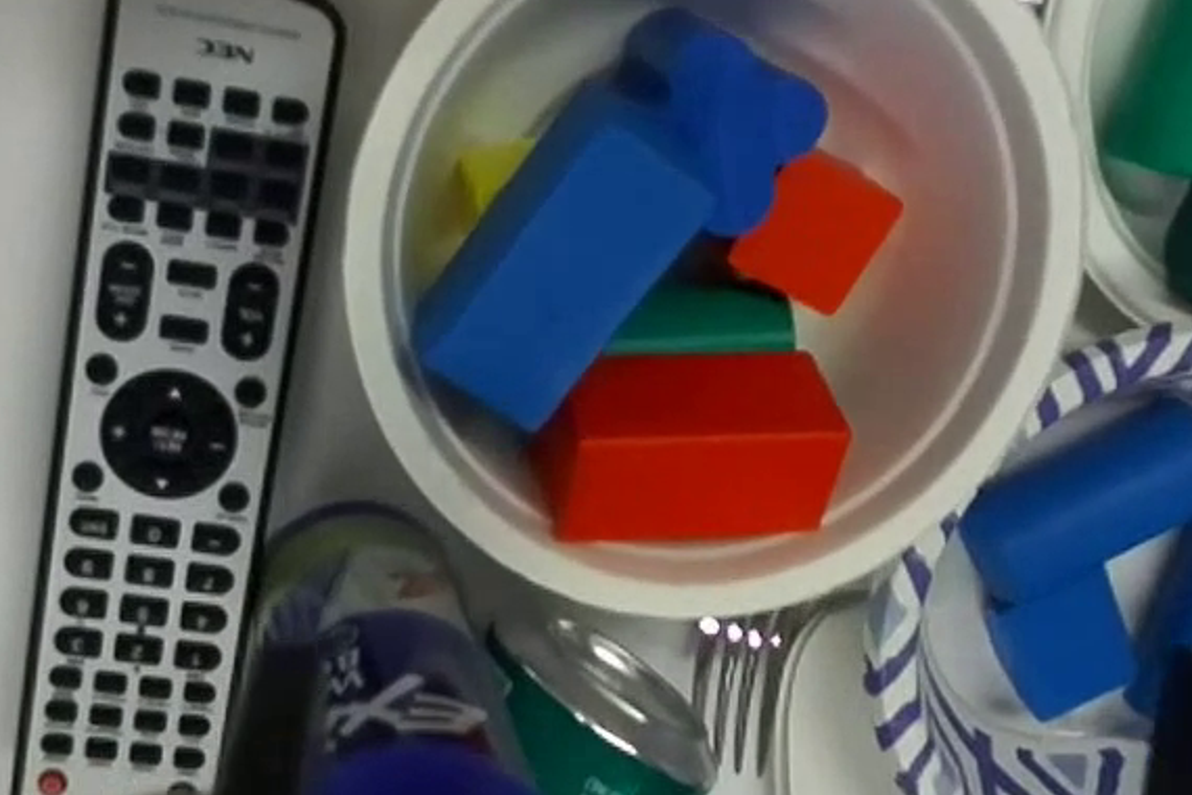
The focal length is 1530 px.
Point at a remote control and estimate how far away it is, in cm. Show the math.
Location: (226, 44)
Edges: (63, 391), (276, 422)
Apparent span = √((276 − 63)² + (422 − 391)²) = 215 px
True span ≈ 4.8 cm
Distance from the camera = focal length × true span / apparent span = 1530 × 4.8 / 215 = 34.2 cm
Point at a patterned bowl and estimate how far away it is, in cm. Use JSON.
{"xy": [1025, 787], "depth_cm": 42.1}
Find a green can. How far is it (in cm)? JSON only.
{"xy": [615, 745], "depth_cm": 35.5}
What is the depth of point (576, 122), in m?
0.301
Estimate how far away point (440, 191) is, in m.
0.336
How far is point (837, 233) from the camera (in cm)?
34.4
